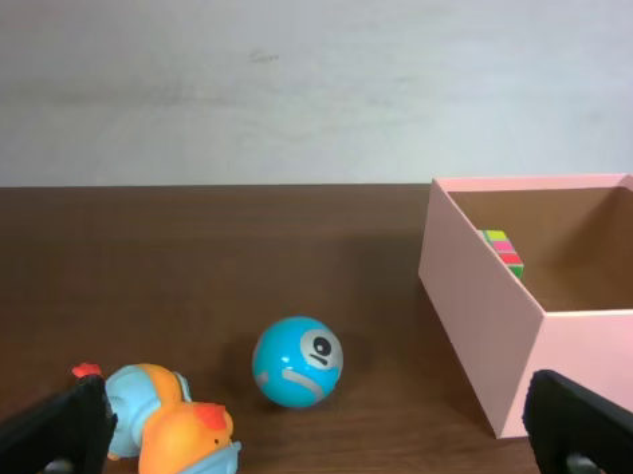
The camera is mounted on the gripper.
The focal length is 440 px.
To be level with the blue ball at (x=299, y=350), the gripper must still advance 14 cm.
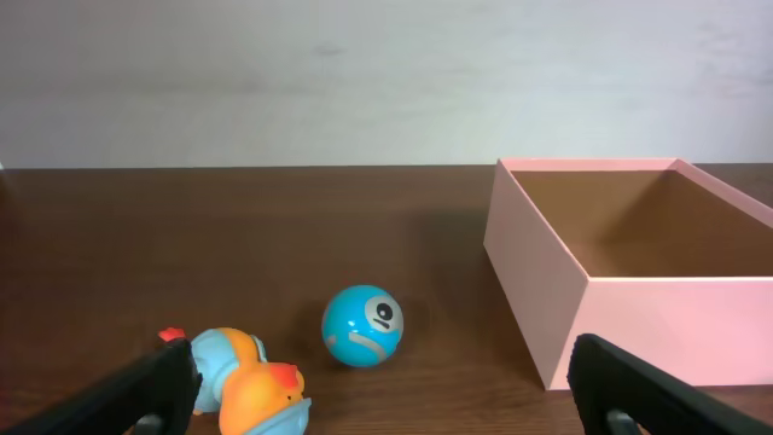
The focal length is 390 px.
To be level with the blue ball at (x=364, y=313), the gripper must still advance 14 cm.
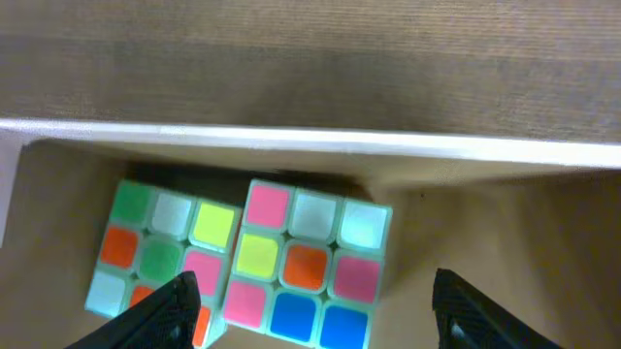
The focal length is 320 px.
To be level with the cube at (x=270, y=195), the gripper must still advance 4 cm.
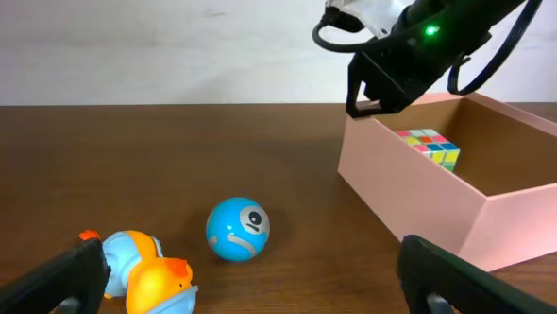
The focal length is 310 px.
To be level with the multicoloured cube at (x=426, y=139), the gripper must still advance 27 cm.
